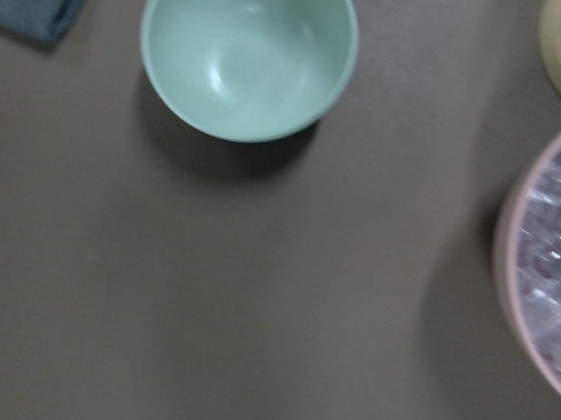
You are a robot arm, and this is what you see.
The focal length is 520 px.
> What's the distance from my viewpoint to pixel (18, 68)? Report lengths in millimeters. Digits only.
383
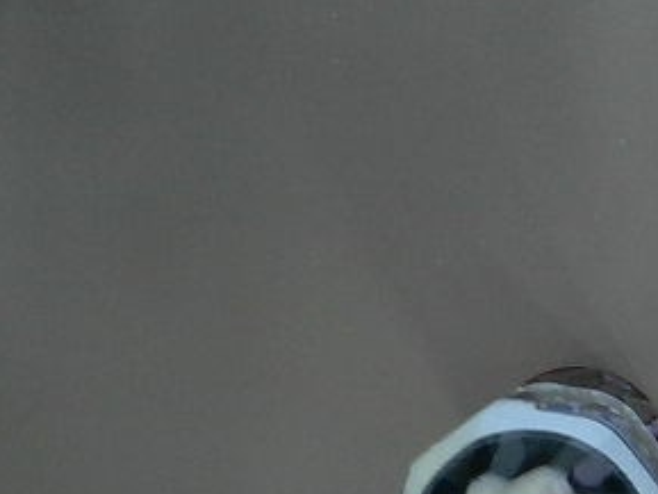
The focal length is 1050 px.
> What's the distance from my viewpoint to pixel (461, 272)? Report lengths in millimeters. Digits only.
404
